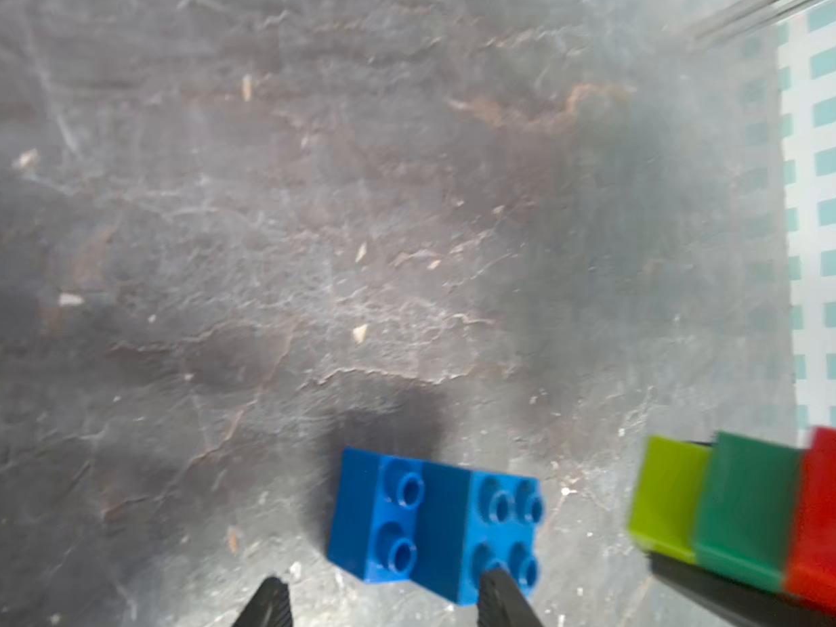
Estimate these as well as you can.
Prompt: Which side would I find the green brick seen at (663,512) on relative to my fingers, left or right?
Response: In this image, the green brick seen at (663,512) sits on the gripper's right.

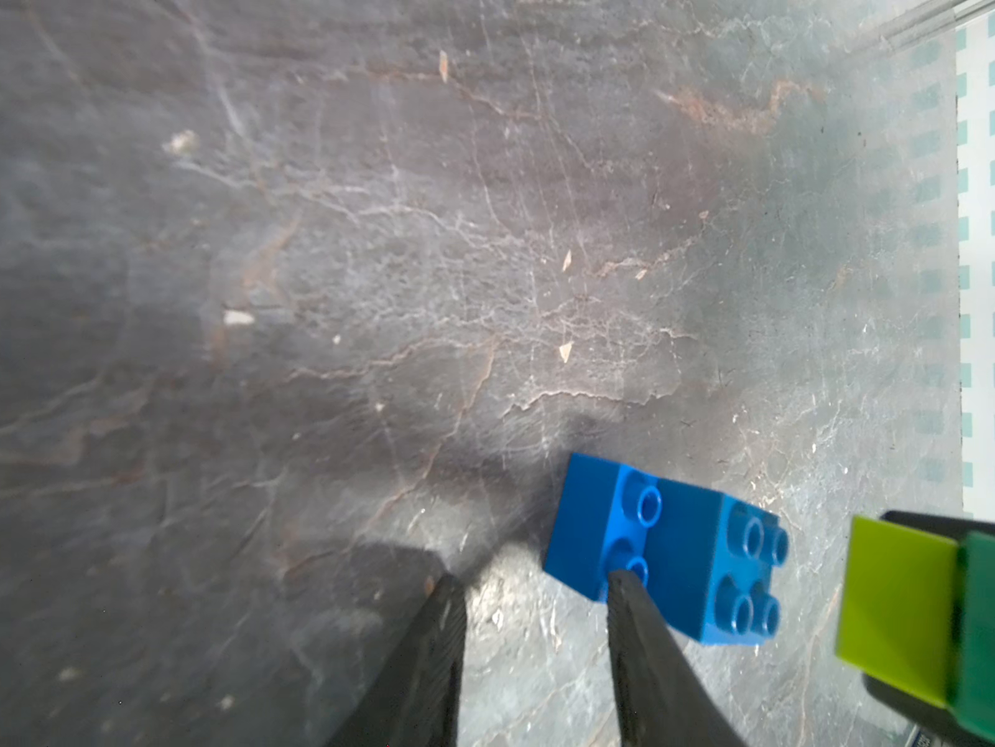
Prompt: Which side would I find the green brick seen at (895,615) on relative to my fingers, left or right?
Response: In this image, the green brick seen at (895,615) sits on the gripper's right.

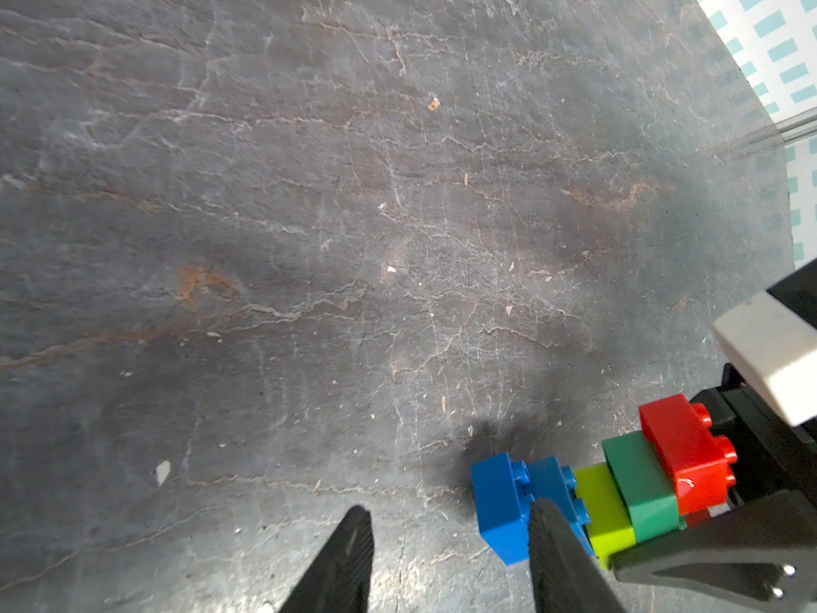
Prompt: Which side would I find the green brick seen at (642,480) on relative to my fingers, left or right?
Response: In this image, the green brick seen at (642,480) sits on the gripper's right.

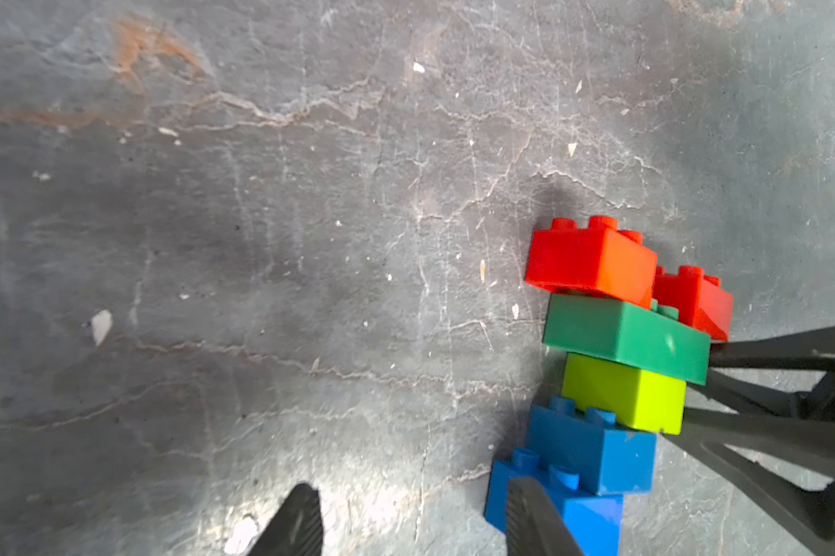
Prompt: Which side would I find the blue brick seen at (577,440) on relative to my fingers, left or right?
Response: In this image, the blue brick seen at (577,440) sits on the gripper's right.

